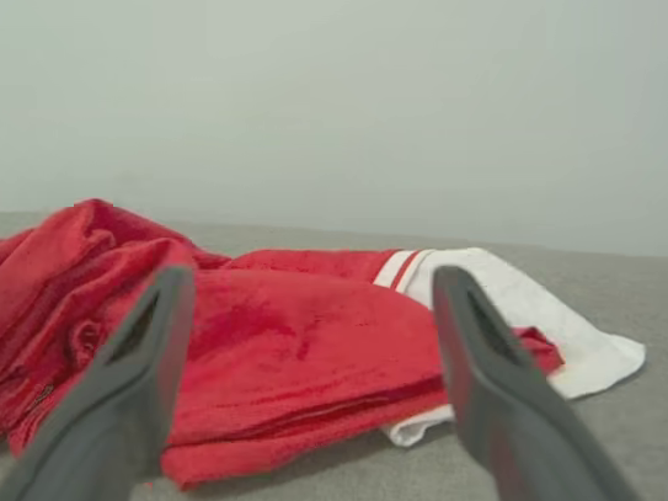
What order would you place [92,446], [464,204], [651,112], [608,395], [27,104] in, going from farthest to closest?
[27,104] → [464,204] → [651,112] → [608,395] → [92,446]

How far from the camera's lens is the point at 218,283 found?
0.929 feet

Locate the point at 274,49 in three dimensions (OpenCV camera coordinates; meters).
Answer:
(-0.060, -0.203, 0.602)

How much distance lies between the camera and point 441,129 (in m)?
0.58

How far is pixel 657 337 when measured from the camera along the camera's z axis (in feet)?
1.05

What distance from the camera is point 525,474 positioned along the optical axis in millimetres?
73

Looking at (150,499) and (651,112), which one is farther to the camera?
(651,112)

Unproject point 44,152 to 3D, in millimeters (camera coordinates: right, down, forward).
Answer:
(-381, -130, 769)

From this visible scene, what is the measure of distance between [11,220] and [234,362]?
1.425 ft

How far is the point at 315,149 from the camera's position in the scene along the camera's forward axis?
634 millimetres

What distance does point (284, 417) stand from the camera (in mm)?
250

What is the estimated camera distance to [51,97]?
72.7 cm

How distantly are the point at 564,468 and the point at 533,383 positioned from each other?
0.01 metres

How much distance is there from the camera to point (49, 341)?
0.917 ft

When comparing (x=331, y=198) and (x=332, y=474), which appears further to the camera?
(x=331, y=198)

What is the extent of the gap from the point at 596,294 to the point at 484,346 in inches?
12.20

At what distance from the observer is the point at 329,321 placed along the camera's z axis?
0.28m

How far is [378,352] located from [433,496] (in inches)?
2.49

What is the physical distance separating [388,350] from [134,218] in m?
0.16

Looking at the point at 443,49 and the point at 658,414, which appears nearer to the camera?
the point at 658,414

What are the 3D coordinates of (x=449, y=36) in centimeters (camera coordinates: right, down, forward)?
(10.3, -19.2, 54.1)

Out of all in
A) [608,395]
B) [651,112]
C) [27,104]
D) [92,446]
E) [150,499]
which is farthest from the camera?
[27,104]

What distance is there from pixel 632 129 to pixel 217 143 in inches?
16.39
